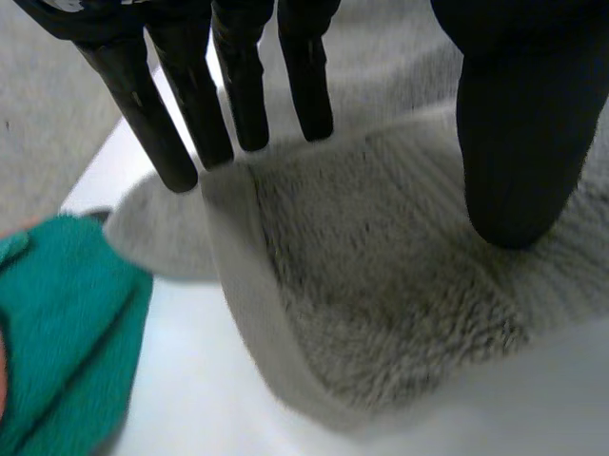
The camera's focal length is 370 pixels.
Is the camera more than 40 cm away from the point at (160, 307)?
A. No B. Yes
A. No
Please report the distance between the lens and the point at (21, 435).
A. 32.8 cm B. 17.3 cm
B. 17.3 cm
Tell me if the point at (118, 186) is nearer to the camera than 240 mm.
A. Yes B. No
B. No
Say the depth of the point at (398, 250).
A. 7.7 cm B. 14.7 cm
B. 14.7 cm
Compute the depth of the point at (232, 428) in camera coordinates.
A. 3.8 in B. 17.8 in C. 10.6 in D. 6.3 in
D. 6.3 in
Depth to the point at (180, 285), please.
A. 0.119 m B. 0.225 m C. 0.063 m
B. 0.225 m
